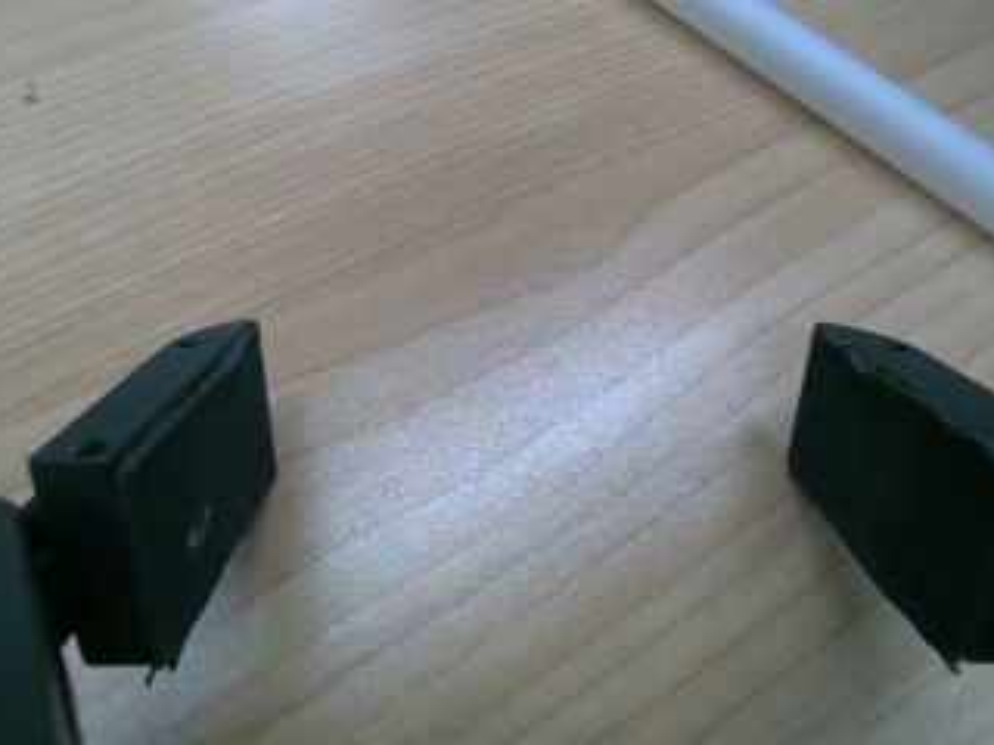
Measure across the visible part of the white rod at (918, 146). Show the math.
Actual span: about 1.2 cm
Endpoints: (904, 169), (940, 114)
Apparent span = sqrt((940 - 904)^2 + (169 - 114)^2) = 66 px
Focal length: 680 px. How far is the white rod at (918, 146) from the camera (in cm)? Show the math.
Distance = focal length * actual span / apparent span = 680 * 1.2 / 66 = 12.4 cm
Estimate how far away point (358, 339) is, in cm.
11.1
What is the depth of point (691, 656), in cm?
9.1
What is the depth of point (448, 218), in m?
0.122
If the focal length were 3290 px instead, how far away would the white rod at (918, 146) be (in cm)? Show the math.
Distance = focal length * actual span / apparent span = 3290 * 1.2 / 66 = 59.8 cm
